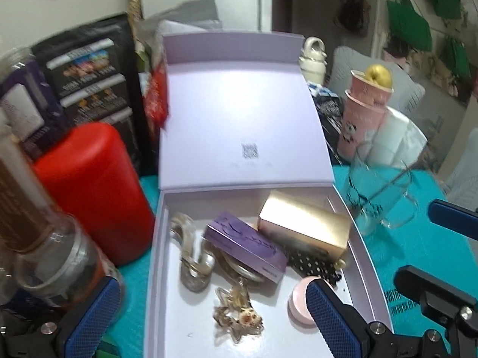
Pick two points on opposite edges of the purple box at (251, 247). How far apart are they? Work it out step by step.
Actual span ≈ 8.8 cm
Edge pixels: (211, 222), (285, 268)
Apparent span = √((285 − 211)² + (268 − 222)²) = 87 px
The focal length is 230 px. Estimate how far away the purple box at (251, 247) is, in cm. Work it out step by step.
Depth = focal length × actual span / apparent span = 230 × 8.8 / 87 = 23.3 cm
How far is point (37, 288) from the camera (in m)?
0.142
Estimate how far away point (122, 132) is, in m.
0.285
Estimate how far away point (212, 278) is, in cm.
25.5
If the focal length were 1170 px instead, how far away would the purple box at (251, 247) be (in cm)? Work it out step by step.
Depth = focal length × actual span / apparent span = 1170 × 8.8 / 87 = 118.3 cm
